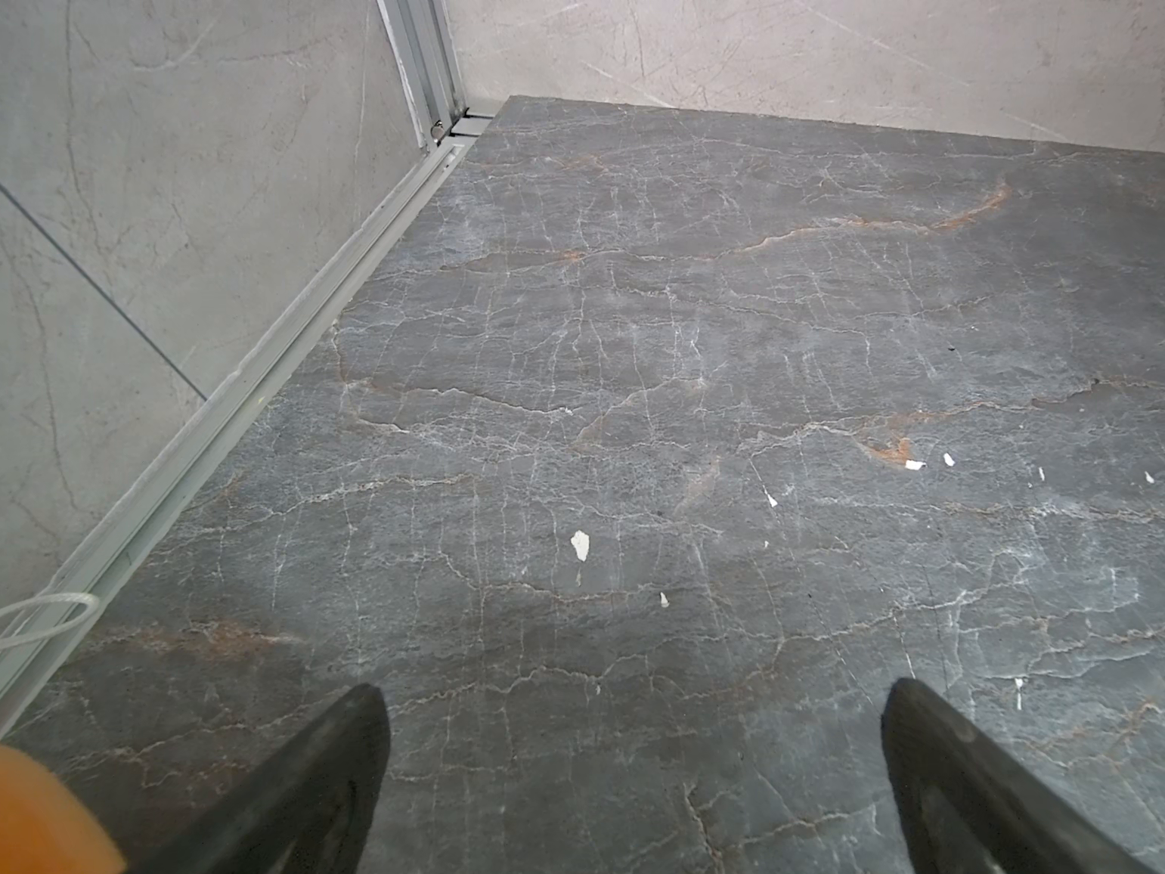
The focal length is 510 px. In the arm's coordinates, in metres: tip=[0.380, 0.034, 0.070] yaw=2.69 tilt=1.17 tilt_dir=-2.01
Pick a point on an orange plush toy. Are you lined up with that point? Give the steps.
Orange plush toy: at (35, 845)
Where the gripper would land, going straight down: (640, 776)
Gap right in the picture ~ -0.104 m
Gap up in the picture ~ -0.017 m
Picture right, in the arm's axes = (cos(yaw), sin(yaw)) = (cos(2.69), sin(2.69)) = (-0.900, 0.436)
Picture up, in the arm's axes = (-sin(yaw), cos(yaw)) = (-0.436, -0.900)
Move = gap right * picture right + gap up * picture up = -0.104 * (-0.900, 0.436) + (-0.017) * (-0.436, -0.900) = (0.101, -0.030) m
New position = tip + move = (0.380, 0.034) + (0.101, -0.030) = (0.481, 0.004) m
Length of the move = sqrt(0.101**2 + (-0.030)**2) = 0.105 m
Lined up (within 0.02 m)? 0.105 >= 0.02, so no
